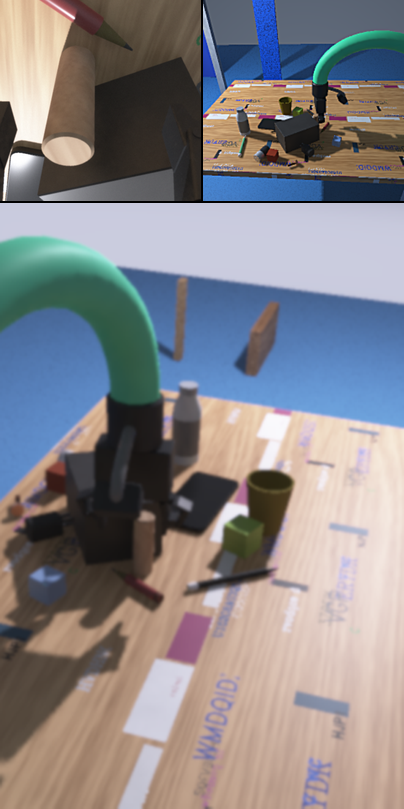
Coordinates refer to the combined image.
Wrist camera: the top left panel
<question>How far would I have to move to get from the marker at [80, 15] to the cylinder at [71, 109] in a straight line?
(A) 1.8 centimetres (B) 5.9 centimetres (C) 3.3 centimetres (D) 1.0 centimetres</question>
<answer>B</answer>
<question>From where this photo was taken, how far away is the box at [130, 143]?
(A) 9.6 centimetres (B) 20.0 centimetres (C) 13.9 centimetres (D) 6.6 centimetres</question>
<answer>C</answer>
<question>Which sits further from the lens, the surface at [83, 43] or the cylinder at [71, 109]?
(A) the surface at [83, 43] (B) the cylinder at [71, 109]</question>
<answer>A</answer>
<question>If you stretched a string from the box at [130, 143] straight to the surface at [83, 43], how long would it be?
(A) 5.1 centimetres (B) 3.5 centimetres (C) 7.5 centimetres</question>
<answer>C</answer>
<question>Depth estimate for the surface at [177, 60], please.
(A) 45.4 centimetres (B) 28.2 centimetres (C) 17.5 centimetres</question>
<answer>C</answer>
